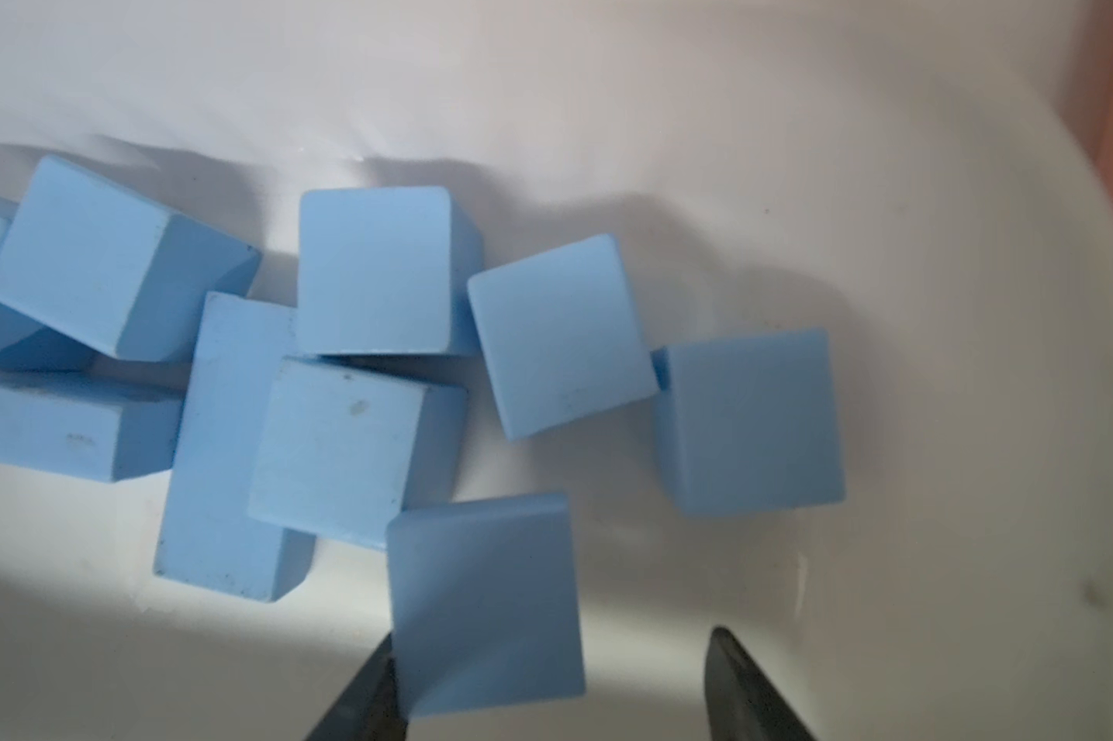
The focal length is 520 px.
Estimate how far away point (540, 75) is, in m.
0.080
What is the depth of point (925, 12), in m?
0.128
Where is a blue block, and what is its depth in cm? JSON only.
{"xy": [488, 646], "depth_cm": 8.1}
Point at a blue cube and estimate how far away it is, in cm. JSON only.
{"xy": [555, 307], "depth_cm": 9.8}
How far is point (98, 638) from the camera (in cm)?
13.0
